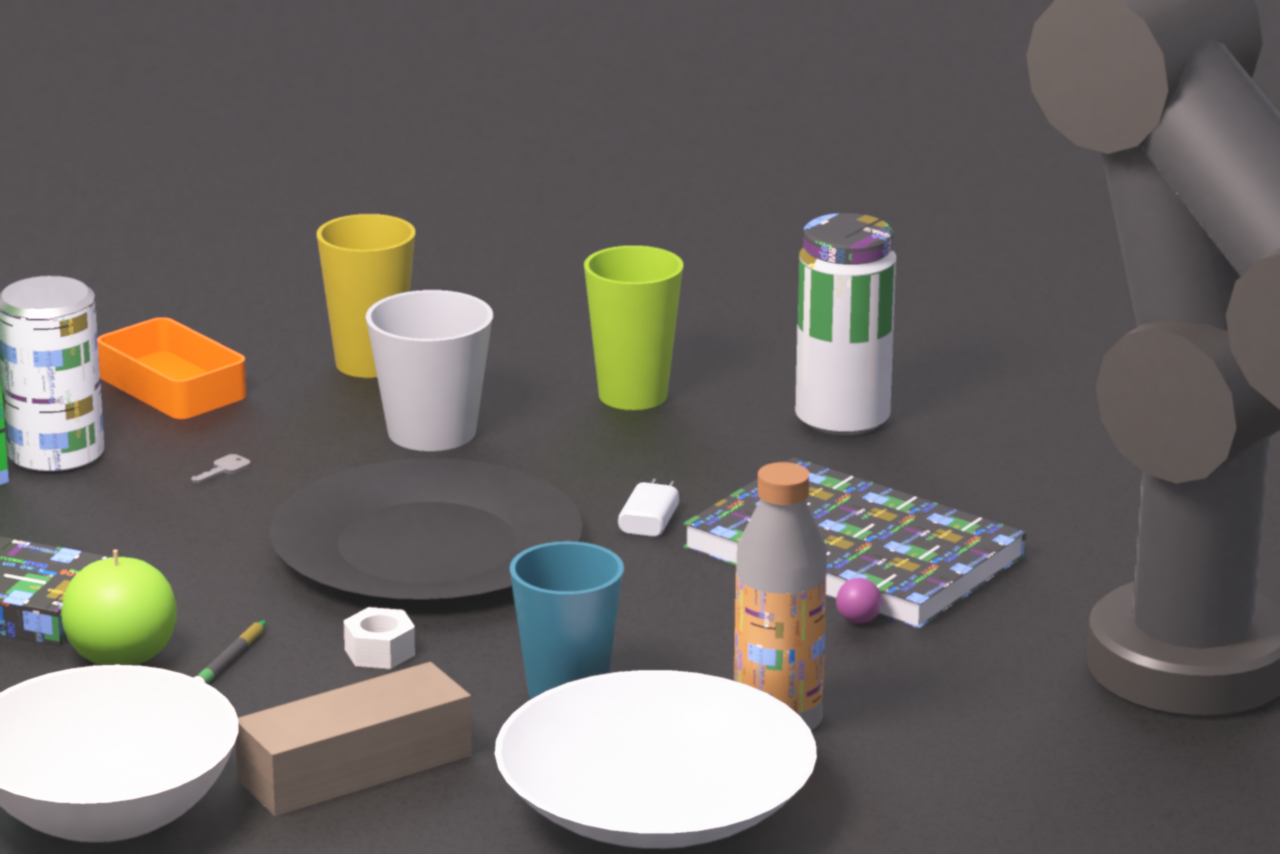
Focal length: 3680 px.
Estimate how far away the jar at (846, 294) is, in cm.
256.4
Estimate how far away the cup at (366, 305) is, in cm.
268.0
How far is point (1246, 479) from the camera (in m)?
2.18
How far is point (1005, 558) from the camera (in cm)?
239.3
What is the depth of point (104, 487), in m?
2.50
